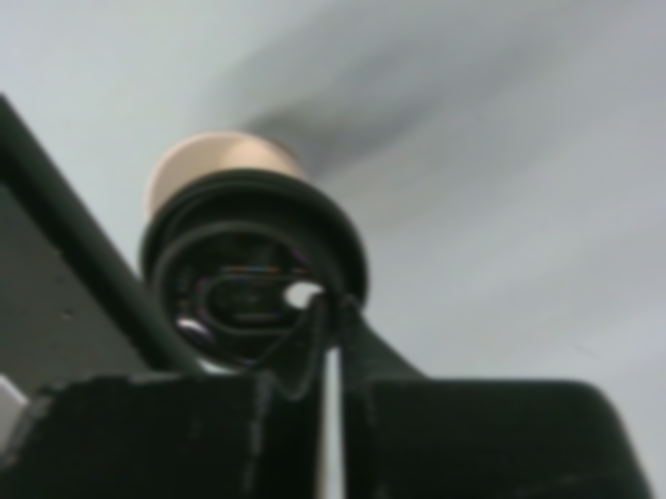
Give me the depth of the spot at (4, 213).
11.9 inches
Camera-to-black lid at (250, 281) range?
5.8 inches
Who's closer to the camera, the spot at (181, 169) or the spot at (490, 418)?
The spot at (490, 418)
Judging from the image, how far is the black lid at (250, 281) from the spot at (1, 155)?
10.6 inches
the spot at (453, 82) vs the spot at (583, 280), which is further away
The spot at (583, 280)
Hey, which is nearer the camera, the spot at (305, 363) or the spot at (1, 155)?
The spot at (305, 363)
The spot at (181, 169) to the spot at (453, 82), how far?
7.2 inches
